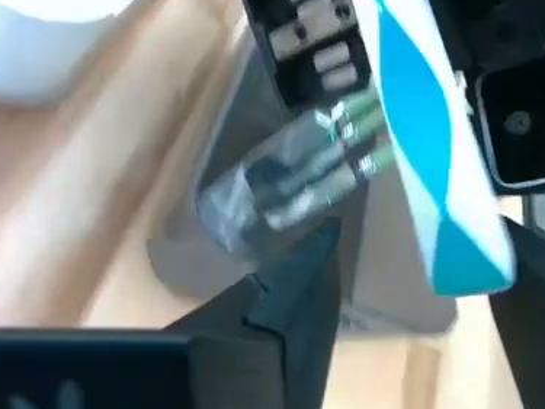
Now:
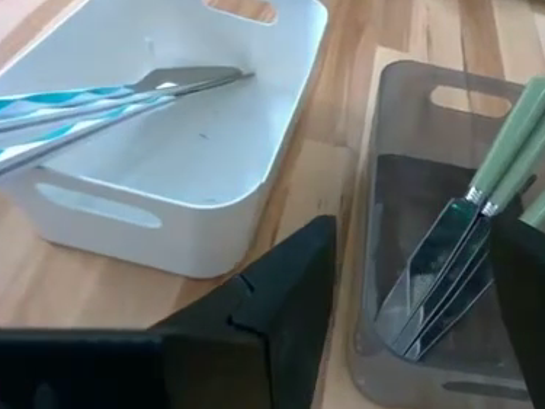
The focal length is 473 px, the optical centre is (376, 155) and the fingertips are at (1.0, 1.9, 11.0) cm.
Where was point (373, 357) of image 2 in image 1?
[181, 246]
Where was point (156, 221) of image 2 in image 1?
out of view
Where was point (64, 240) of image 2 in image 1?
out of view
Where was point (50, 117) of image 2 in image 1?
out of view
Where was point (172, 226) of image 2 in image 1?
out of view
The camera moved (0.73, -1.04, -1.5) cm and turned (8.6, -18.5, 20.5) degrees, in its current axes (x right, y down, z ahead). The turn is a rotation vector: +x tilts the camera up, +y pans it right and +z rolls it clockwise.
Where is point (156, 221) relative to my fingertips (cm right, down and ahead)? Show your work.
Same point in image 1: out of view, so can't triangulate
Depth by eye: about 23.8 cm
Right of the camera = (x - centre x) * depth / focal length = (156 - 376) * 23.8 / 473 = -11.1 cm
Down from the camera = (y - centre y) * depth / focal length = (221 - 155) * 23.8 / 473 = 3.3 cm
From the fingertips = (right, down, depth) - fingertips = (-11.1, 3.3, 23.8) - (1.0, 1.9, 11.0) = (-12.1, 1.4, 12.8) cm
Would the fingertips close on that exact spot? no
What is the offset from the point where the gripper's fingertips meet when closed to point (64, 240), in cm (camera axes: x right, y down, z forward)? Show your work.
Same point in image 1: out of view, so can't triangulate
Depth by eye: about 25.1 cm
Right of the camera: about -16.8 cm
Down from the camera: about 4.6 cm
From the fingertips = (right, down, depth) - fingertips = (-16.8, 4.6, 25.1) - (1.0, 1.9, 11.0) = (-17.8, 2.7, 14.1) cm
Would the fingertips close on that exact spot? no
